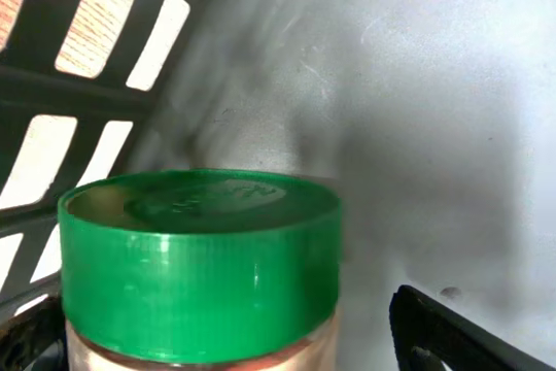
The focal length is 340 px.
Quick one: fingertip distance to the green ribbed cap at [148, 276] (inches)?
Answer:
approx. 1.7 inches
